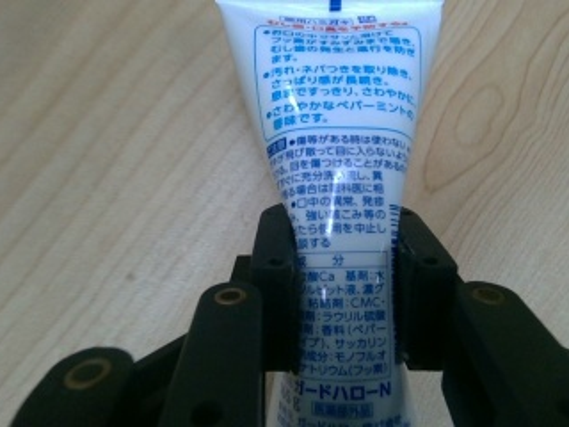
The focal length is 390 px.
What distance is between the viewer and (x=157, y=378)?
66mm

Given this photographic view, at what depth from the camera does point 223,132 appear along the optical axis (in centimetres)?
12.7

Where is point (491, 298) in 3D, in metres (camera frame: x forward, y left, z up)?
(0.071, -0.039, -0.016)

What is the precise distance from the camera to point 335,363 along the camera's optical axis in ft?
0.261

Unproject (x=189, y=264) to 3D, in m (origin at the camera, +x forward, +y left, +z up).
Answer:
(0.124, 0.030, -0.016)

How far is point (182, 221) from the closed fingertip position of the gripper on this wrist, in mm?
48

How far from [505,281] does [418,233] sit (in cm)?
6.1

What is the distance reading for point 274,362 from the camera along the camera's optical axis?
0.079m

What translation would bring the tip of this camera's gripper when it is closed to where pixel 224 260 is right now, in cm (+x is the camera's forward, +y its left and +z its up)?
(1.2, 3.2, -0.9)

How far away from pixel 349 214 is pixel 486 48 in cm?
9.4

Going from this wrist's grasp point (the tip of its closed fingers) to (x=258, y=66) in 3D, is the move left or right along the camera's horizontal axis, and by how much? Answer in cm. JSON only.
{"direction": "left", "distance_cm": 1.9}

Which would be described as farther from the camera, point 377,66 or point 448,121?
point 448,121

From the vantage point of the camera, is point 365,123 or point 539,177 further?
point 539,177

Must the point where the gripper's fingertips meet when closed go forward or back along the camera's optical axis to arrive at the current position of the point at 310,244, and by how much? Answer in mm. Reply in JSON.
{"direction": "back", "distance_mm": 30}

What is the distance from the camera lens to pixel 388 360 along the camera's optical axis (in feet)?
0.264

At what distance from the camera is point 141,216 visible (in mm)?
125

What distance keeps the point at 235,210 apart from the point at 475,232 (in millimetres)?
79

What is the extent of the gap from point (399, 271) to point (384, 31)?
0.188ft

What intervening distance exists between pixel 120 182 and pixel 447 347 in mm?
106

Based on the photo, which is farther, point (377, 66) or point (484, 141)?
point (484, 141)

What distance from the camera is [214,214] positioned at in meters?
0.125

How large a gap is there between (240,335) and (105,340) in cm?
8.1

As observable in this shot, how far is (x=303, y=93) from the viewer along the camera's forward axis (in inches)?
3.43

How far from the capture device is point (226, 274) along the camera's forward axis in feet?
0.407

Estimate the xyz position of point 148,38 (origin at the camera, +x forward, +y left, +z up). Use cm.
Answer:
(12.9, 4.5, 5.9)
